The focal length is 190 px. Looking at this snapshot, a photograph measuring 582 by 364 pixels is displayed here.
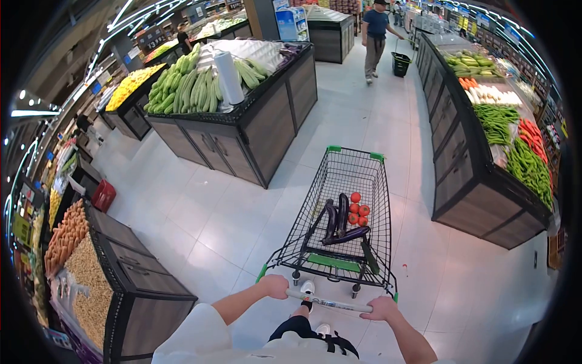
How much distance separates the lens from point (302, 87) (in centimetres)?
186.8

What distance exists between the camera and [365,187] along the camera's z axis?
3.874 feet

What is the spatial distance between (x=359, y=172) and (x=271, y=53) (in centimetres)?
134.6

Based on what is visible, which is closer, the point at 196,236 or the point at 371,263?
the point at 371,263

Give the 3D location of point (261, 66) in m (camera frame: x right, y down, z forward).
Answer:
(-0.217, -0.974, 1.298)

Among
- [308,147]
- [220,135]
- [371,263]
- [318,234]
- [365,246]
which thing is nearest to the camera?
[371,263]

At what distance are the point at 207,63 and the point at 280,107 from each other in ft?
2.55

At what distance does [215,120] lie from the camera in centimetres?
118.2

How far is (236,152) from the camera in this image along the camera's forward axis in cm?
140.9

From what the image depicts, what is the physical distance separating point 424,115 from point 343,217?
2.07 meters

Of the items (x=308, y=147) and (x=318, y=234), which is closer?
(x=318, y=234)

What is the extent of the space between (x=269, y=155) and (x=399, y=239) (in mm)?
1369

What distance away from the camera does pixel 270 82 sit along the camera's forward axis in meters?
1.30

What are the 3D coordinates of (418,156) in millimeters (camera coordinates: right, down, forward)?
(1454, -318, 1681)

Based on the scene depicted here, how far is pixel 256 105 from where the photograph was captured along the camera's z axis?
1.25 meters

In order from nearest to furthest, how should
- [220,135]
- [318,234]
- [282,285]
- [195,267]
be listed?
[282,285] → [318,234] → [220,135] → [195,267]

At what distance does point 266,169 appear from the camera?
1664 millimetres

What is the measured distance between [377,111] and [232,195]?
2021 millimetres

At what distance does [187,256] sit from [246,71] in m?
1.76

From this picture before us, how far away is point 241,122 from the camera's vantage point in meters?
1.17

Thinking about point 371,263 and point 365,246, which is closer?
point 371,263

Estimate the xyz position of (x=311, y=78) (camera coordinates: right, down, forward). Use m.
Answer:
(0.287, -1.284, 1.972)

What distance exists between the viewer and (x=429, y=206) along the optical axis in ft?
4.65
